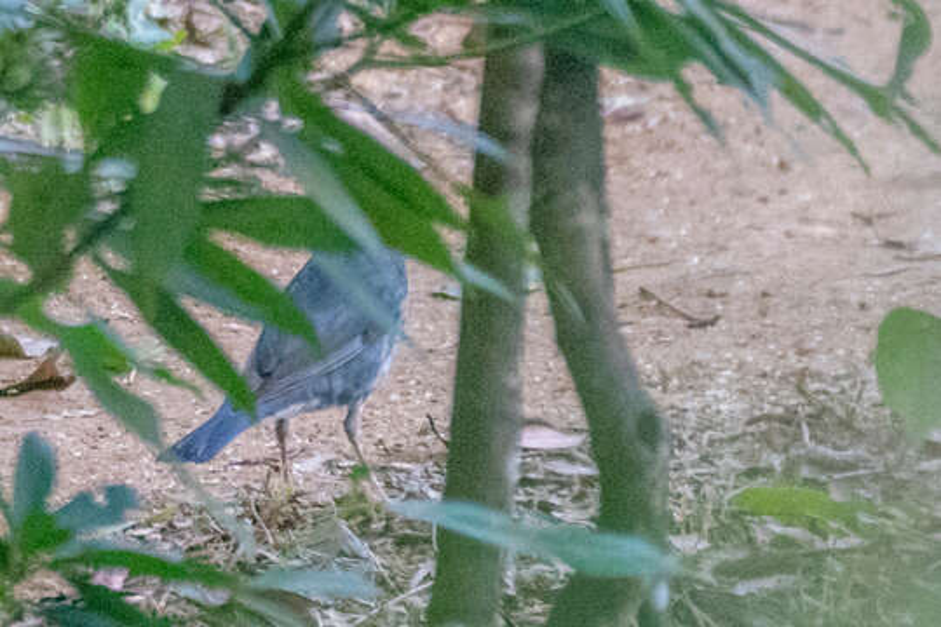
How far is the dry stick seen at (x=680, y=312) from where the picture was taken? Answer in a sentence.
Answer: The distance between the lens and the dry stick seen at (x=680, y=312) is 1.61 m.
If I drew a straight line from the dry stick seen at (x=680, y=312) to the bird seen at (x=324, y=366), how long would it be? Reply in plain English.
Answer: Straight-line distance, the dry stick seen at (x=680, y=312) to the bird seen at (x=324, y=366): 0.37 m.
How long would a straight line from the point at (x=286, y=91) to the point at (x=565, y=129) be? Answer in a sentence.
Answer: The point at (x=565, y=129) lies at a distance from the point at (x=286, y=91) of about 0.20 m.
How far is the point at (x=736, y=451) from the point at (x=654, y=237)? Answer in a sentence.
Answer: The direct distance between the point at (x=736, y=451) and the point at (x=654, y=237) works out to 0.58 m.
